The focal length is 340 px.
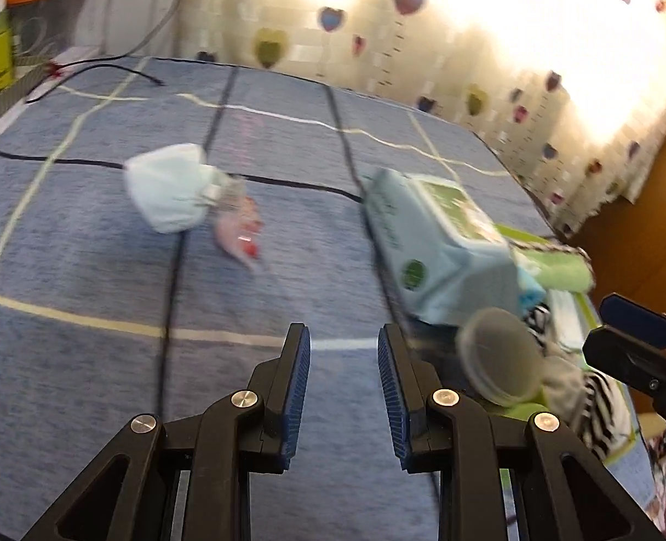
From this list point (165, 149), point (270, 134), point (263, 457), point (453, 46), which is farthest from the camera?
point (453, 46)

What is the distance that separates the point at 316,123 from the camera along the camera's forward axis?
421 mm

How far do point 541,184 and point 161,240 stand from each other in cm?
106.3

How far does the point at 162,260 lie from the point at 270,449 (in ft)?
0.629

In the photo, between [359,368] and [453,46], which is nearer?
[359,368]

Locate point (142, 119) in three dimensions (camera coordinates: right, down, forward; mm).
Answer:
(-220, -168, 311)

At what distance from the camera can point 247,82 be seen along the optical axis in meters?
0.437

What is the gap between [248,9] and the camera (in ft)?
1.391

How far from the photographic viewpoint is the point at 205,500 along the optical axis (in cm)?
4.9

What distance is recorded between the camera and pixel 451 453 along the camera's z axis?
0.209 ft

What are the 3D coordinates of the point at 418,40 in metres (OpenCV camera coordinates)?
(0.169, -0.454, 0.540)

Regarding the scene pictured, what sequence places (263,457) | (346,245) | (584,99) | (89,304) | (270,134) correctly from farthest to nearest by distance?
(584,99), (270,134), (346,245), (89,304), (263,457)

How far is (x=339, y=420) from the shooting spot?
0.638 feet

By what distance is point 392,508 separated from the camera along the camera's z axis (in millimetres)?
165

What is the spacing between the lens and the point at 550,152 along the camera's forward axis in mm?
816

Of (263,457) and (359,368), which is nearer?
(263,457)

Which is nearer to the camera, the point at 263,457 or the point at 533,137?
the point at 263,457

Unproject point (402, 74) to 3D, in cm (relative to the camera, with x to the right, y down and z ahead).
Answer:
(14.4, -40.5, 60.3)

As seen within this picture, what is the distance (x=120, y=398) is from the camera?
155 mm

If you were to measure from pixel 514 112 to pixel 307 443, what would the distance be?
85.6 cm

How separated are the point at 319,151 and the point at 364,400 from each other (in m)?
0.281

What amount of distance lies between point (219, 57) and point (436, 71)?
0.424 meters

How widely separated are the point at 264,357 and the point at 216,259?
0.271 feet
